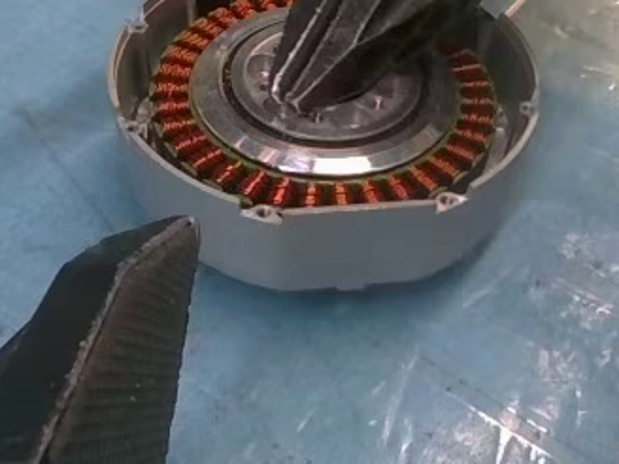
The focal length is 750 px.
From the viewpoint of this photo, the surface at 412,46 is 15 cm away.
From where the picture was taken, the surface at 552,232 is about 17 cm away.
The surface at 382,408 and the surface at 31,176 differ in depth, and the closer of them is the surface at 382,408.
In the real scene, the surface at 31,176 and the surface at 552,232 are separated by 12 cm, point to point.
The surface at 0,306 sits 16 cm from the camera.
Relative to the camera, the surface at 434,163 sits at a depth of 15 cm.
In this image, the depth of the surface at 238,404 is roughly 14 cm.
